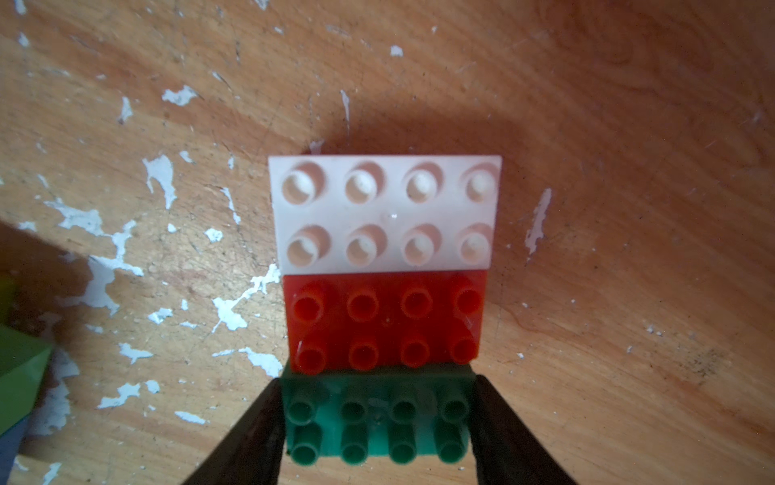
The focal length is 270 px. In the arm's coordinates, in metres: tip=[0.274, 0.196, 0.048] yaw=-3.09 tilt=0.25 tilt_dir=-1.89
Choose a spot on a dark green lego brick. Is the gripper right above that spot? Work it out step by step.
Dark green lego brick: at (391, 411)
Where the gripper would land: (381, 392)
Gap right in the picture ≈ 0.002 m
Gap up in the picture ≈ 0.003 m
Picture right, in the arm's axes = (cos(yaw), sin(yaw)) = (cos(-3.09), sin(-3.09)) = (-0.999, -0.052)
Picture up, in the arm's axes = (-sin(yaw), cos(yaw)) = (0.052, -0.999)
Move = gap right × picture right + gap up × picture up = 0.002 × (-0.999, -0.052) + 0.003 × (0.052, -0.999) = (-0.002, -0.003) m
Target = tip + move = (0.274, 0.196) + (-0.002, -0.003) = (0.272, 0.193) m
Length of the move = √((-0.002)² + (-0.003)²) = 0.004 m
Lined up (within 0.02 m)? 0.004 < 0.02, so yes
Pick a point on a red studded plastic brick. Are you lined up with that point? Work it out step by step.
Red studded plastic brick: at (364, 322)
Where the gripper would land: (381, 392)
Gap right in the picture ≈ -0.006 m
Gap up in the picture ≈ 0.028 m
Picture right, in the arm's axes = (cos(yaw), sin(yaw)) = (cos(-3.09), sin(-3.09)) = (-0.999, -0.052)
Picture up, in the arm's axes = (-sin(yaw), cos(yaw)) = (0.052, -0.999)
Move = gap right × picture right + gap up × picture up = -0.006 × (-0.999, -0.052) + 0.028 × (0.052, -0.999) = (0.007, -0.028) m
Target = tip + move = (0.274, 0.196) + (0.007, -0.028) = (0.281, 0.168) m
Length of the move = √(0.007² + (-0.028)²) = 0.029 m
Lined up (within 0.02 m)? 0.029 ≥ 0.02, so no
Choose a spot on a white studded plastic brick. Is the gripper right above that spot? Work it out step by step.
White studded plastic brick: at (369, 214)
Where the gripper would land: (381, 392)
Gap right in the picture ≈ -0.004 m
Gap up in the picture ≈ 0.059 m
Picture right, in the arm's axes = (cos(yaw), sin(yaw)) = (cos(-3.09), sin(-3.09)) = (-0.999, -0.052)
Picture up, in the arm's axes = (-sin(yaw), cos(yaw)) = (0.052, -0.999)
Move = gap right × picture right + gap up × picture up = -0.004 × (-0.999, -0.052) + 0.059 × (0.052, -0.999) = (0.007, -0.059) m
Target = tip + move = (0.274, 0.196) + (0.007, -0.059) = (0.281, 0.137) m
Length of the move = √(0.007² + (-0.059)²) = 0.059 m
Lined up (within 0.02 m)? 0.059 ≥ 0.02, so no
